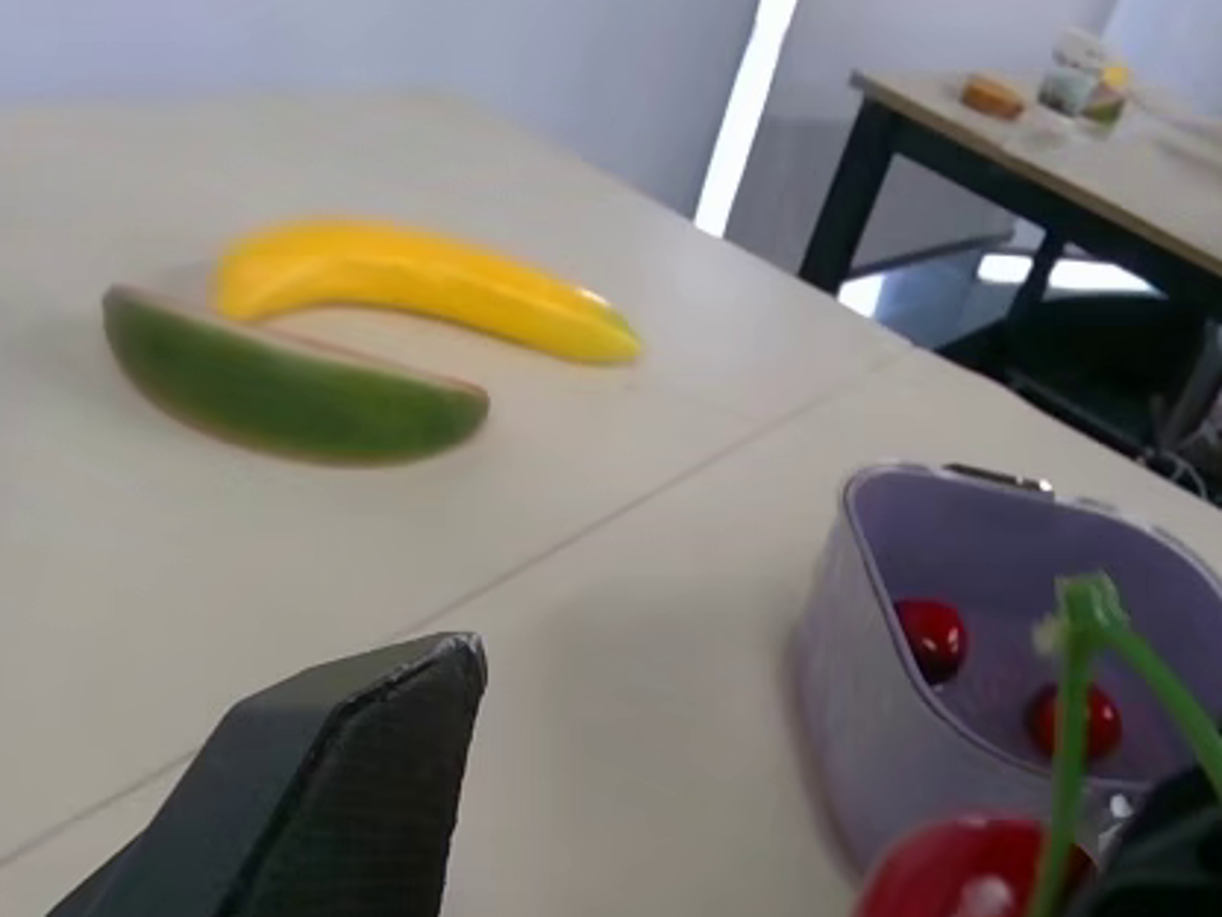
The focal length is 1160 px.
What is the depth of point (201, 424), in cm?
40.7
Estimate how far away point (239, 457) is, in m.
0.406
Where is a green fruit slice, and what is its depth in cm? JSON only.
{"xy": [257, 386], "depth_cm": 40.2}
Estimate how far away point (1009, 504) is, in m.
0.420
